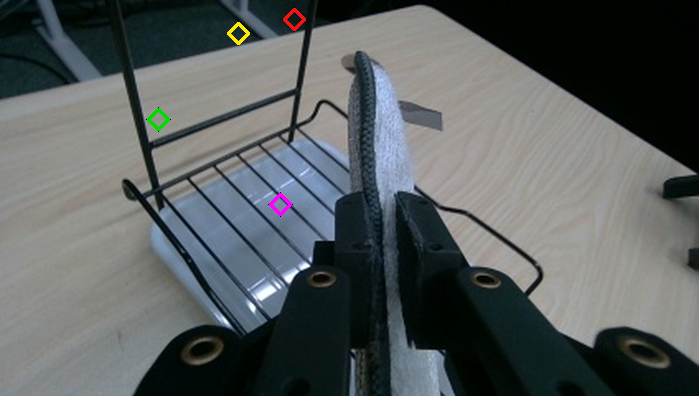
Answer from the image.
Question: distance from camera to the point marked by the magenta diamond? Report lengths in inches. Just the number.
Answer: 9.6

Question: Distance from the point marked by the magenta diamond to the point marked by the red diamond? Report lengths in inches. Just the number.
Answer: 74.2

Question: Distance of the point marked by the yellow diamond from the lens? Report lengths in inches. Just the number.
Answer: 66.3

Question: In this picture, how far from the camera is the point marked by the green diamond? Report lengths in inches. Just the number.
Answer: 11.0

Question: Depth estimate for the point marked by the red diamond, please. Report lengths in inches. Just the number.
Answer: 73.2

